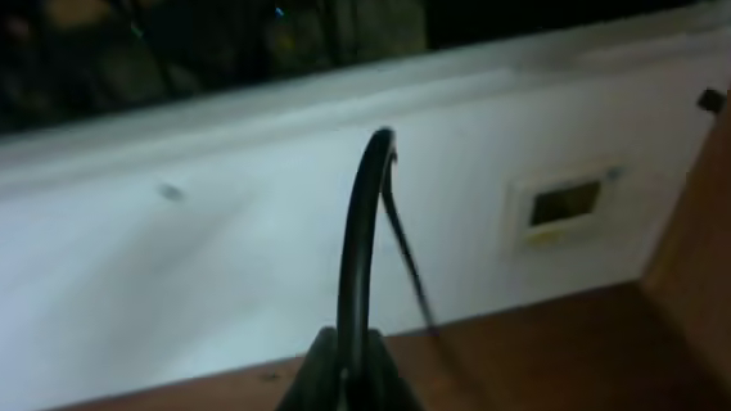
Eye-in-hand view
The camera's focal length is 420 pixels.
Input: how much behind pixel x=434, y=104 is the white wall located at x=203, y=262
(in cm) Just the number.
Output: 8.0
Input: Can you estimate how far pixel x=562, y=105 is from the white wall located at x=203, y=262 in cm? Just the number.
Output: 42.5
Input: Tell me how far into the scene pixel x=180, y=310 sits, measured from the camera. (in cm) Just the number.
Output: 52.9
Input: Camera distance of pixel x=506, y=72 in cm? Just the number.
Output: 39.7
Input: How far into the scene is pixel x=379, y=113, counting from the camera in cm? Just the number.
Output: 39.9
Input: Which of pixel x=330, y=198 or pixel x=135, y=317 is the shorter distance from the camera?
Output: pixel x=330, y=198
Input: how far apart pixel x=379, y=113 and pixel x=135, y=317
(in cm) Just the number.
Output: 40.4
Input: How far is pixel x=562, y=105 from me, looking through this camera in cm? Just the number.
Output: 42.2
